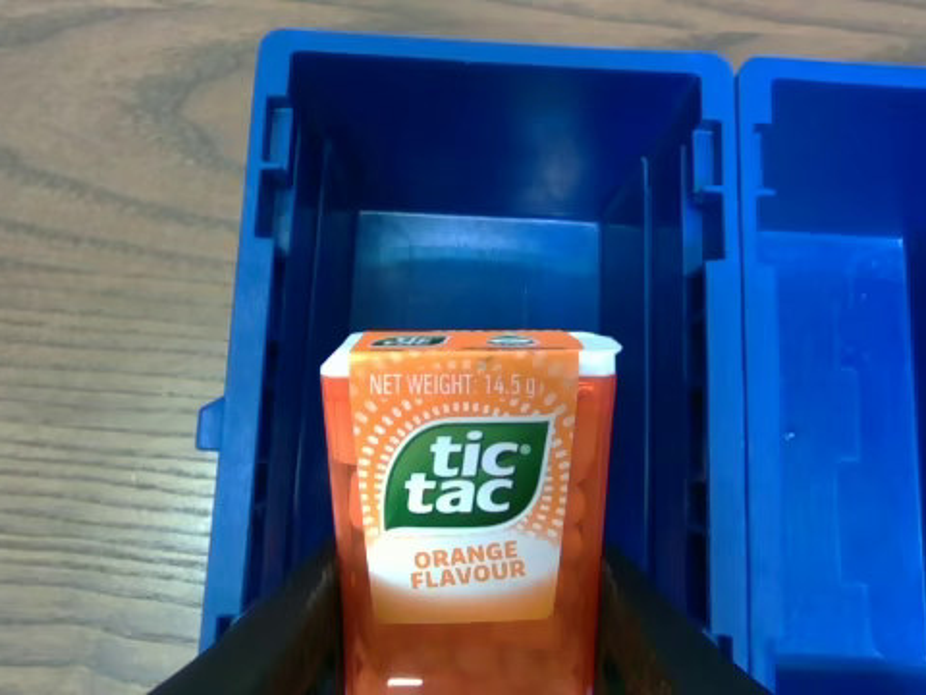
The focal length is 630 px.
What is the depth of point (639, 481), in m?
0.16
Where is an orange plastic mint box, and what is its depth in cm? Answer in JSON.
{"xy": [467, 414], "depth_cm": 8.1}
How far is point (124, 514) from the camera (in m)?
0.20
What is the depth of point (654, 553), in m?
0.14
